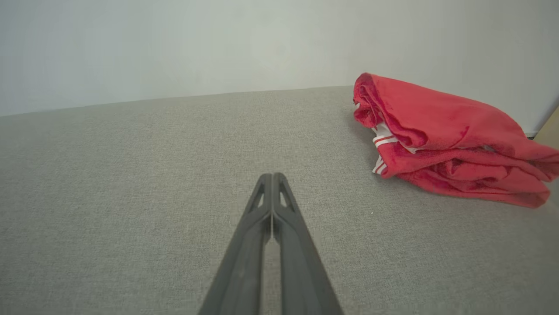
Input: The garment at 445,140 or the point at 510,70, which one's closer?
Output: The garment at 445,140.
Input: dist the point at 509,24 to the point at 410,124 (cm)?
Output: Roughly 70.7 cm.
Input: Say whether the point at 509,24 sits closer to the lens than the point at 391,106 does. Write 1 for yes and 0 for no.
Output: 0
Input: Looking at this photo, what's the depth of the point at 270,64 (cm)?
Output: Roughly 57.5 cm.
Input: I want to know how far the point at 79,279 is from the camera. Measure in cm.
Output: Roughly 16.8 cm.
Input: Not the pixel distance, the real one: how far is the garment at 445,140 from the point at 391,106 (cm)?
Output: Roughly 7.2 cm.
